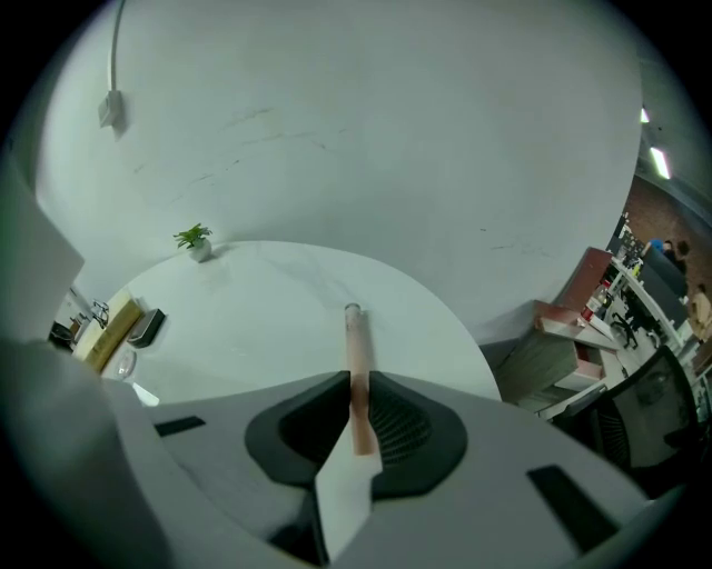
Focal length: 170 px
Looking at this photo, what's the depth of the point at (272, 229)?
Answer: About 368 mm
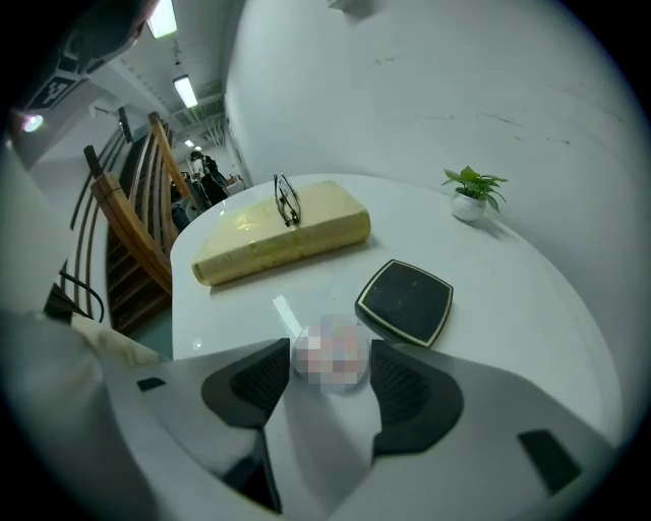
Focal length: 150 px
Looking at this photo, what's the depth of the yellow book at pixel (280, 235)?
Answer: About 168 mm
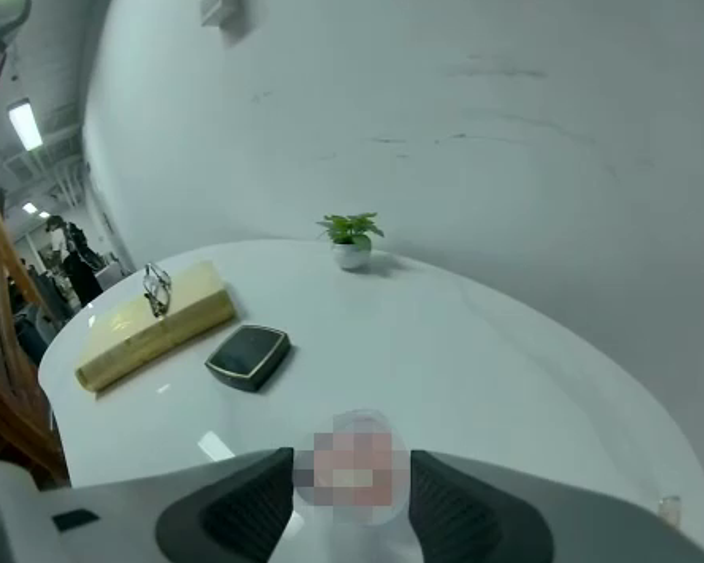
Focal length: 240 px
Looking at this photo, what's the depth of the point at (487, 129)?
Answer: About 266 mm
